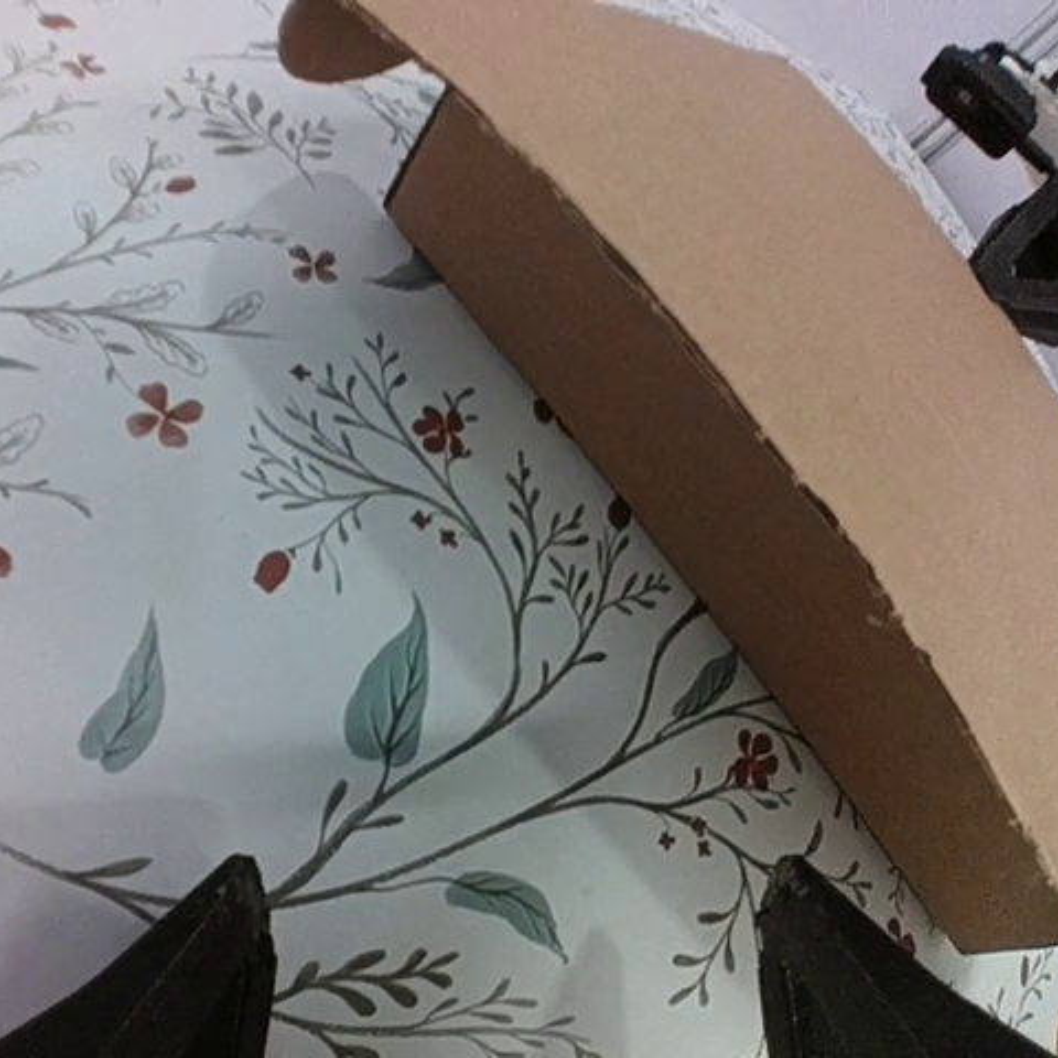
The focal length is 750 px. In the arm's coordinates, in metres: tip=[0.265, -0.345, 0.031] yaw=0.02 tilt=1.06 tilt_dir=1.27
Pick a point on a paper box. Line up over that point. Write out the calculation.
Paper box: at (752, 329)
Going straight down, the gripper lands at: (431, 908)
Offset right in the image ~ 0.008 m
Offset up in the image ~ 0.068 m
Image right, in the arm's axes = (cos(yaw), sin(yaw)) = (cos(0.02), sin(0.02)) = (1.000, 0.020)
Image up, in the arm's axes = (-sin(yaw), cos(yaw)) = (-0.020, 1.000)
Move = offset right * image right + offset up * image up = 0.008 * (1.000, 0.020) + 0.068 * (-0.020, 1.000) = (0.007, 0.068) m
Goal = tip + move = (0.265, -0.345) + (0.007, 0.068) = (0.272, -0.277) m
Length of the move = sqrt(0.007**2 + 0.068**2) = 0.068 m
Lined up before the move (within 0.02 m)? 0.068 >= 0.02, so no
